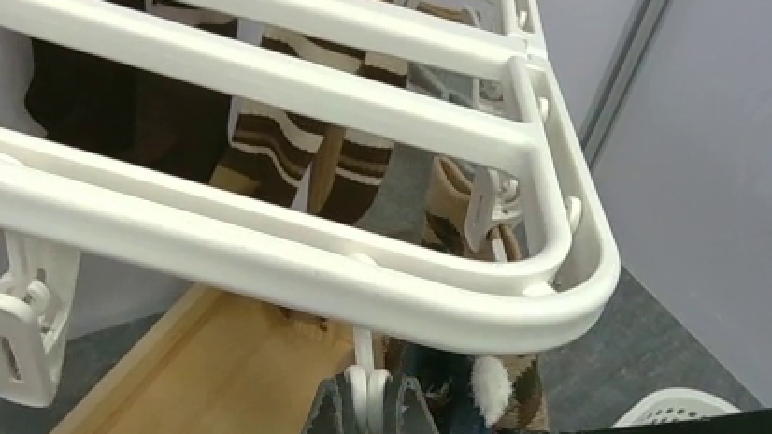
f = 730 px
The Euclidean distance from the gripper fingertips to the white tuft seen at [492, 380] is 2.3 inches.
